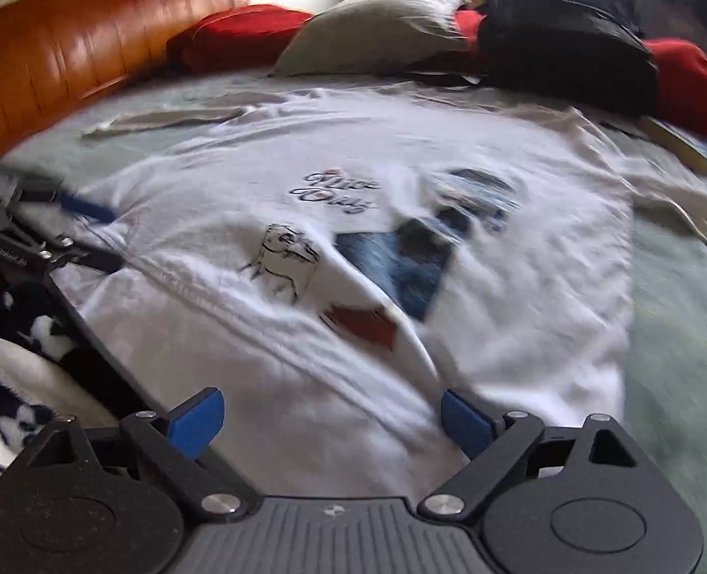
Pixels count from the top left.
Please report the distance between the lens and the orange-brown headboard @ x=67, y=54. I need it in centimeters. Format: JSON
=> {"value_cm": 83.2}
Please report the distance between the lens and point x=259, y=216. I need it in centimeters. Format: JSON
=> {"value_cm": 24.6}
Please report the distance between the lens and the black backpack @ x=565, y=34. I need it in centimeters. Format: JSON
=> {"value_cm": 43.6}
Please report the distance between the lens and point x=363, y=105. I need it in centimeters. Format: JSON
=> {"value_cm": 45.5}
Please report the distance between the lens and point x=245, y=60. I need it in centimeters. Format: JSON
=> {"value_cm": 95.3}
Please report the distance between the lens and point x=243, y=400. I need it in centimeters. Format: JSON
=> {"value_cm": 15.6}
